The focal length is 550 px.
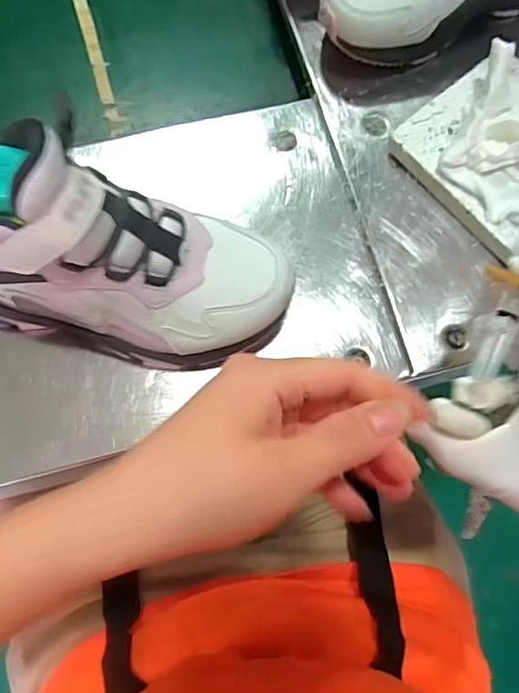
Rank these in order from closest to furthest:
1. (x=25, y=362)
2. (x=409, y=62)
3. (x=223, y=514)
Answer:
1. (x=223, y=514)
2. (x=25, y=362)
3. (x=409, y=62)

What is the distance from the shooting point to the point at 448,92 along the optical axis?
423mm

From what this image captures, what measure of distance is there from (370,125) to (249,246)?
17.5cm

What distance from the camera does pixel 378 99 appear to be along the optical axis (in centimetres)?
44.0

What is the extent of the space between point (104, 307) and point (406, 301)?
0.211m

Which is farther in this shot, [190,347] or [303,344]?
[303,344]

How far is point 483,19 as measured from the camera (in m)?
0.461

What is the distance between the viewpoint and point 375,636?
0.396m

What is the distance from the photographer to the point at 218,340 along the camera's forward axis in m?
0.337

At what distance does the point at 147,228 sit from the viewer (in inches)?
12.06

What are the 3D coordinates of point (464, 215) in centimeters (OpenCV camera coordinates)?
(14.8, -9.5, 40.2)

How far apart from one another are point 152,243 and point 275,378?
0.433ft

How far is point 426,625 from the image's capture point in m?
0.442

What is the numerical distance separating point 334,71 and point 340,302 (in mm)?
197

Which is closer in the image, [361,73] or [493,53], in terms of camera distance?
[493,53]

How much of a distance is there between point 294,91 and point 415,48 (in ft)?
0.339

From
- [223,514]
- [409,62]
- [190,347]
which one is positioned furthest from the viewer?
[409,62]

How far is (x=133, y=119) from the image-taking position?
45.9 cm

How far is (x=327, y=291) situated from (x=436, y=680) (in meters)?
0.295

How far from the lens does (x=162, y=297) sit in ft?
1.046

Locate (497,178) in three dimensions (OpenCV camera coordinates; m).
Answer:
(0.171, -0.121, 0.400)

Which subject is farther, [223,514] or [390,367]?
[390,367]

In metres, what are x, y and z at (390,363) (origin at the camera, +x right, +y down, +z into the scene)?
(0.089, 0.012, 0.380)
